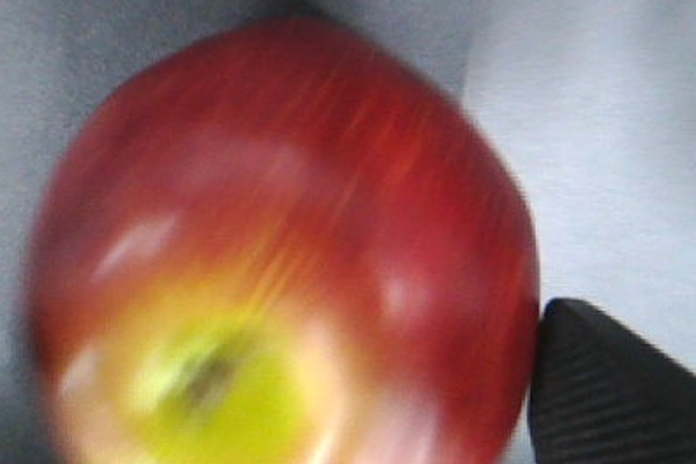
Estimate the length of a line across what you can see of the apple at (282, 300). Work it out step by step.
Physical size ≈ 6.6 cm
Edges: (34, 339), (535, 262)
Apparent size = √((535 - 34)² + (339 - 262)²) = 507 px
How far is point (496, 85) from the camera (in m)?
0.169
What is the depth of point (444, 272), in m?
0.104
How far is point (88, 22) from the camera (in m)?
0.171
